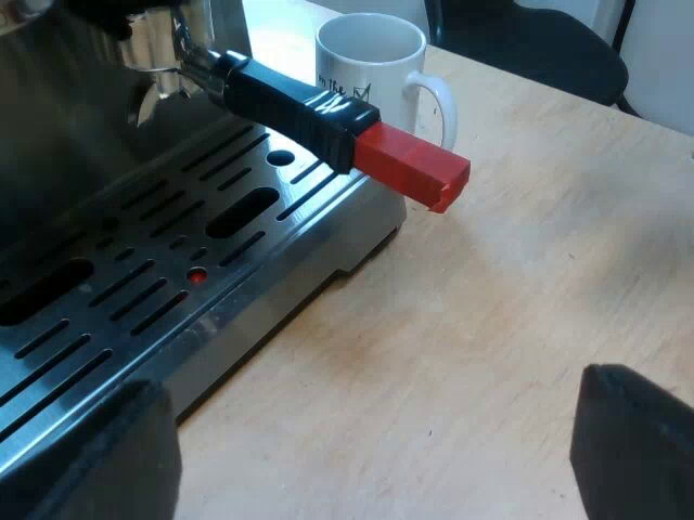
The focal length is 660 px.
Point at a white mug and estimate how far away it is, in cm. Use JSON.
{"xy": [370, 53], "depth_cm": 51.9}
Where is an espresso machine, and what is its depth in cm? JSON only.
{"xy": [169, 226], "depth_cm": 38.3}
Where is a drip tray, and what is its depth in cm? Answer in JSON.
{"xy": [163, 278], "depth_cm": 35.3}
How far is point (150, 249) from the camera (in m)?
0.368
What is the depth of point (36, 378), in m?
0.308
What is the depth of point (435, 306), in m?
0.425
